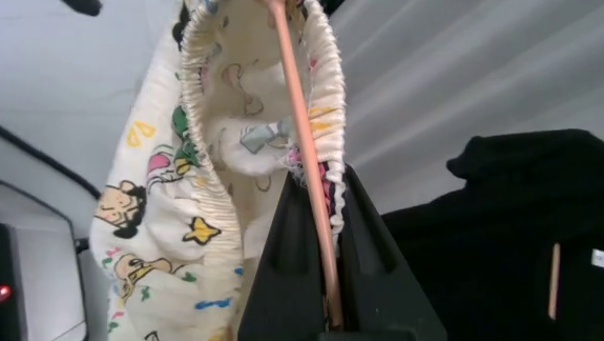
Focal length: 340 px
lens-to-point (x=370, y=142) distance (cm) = 146.5
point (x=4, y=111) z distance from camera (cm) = 90.3
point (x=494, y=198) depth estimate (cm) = 55.3
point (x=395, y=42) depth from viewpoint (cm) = 131.2
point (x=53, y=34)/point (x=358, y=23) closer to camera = point (x=53, y=34)
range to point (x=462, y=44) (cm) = 112.0
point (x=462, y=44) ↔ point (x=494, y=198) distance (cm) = 75.4
